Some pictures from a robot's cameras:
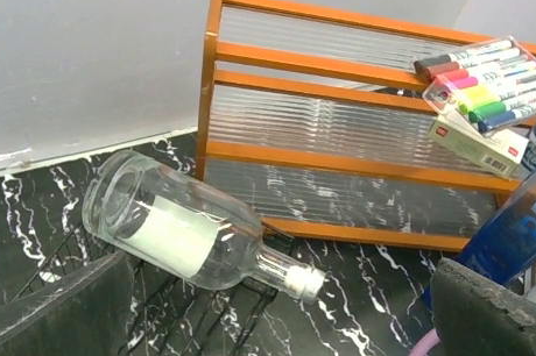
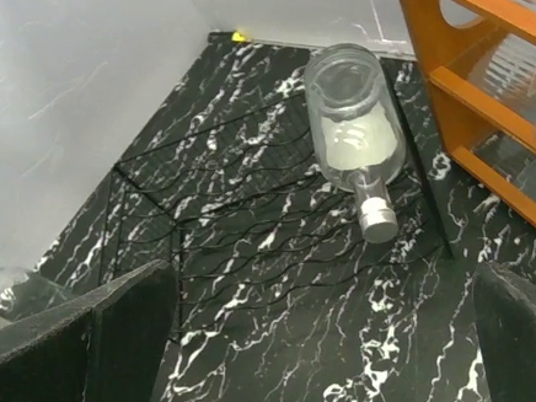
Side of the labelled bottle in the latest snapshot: right.
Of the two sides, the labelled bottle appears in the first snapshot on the left.
